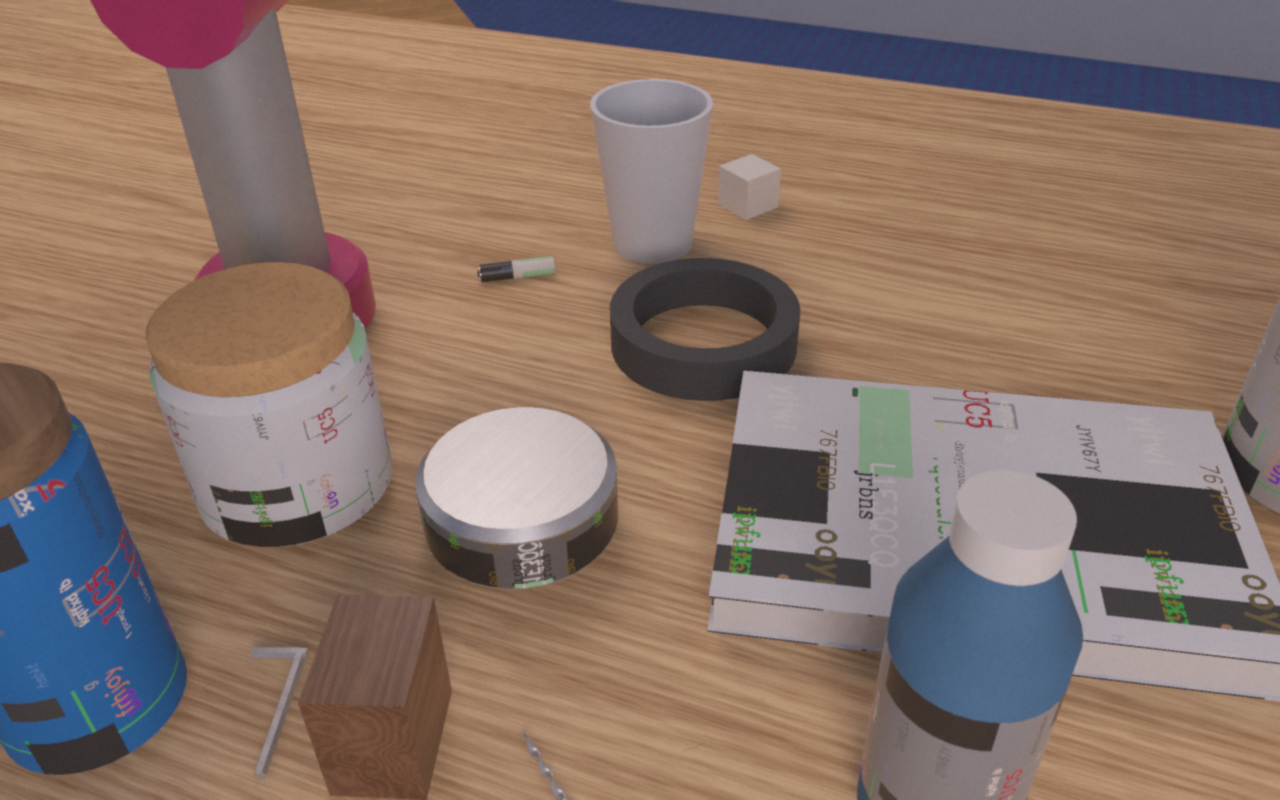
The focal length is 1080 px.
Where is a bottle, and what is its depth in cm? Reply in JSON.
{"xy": [977, 650], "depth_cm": 28.6}
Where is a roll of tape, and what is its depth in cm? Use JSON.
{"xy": [702, 289], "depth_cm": 60.6}
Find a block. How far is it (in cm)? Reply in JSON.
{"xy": [378, 696], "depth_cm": 34.1}
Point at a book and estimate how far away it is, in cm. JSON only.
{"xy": [895, 483], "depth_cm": 46.2}
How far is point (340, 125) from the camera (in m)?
0.82
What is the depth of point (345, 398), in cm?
43.8
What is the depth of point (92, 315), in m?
0.61
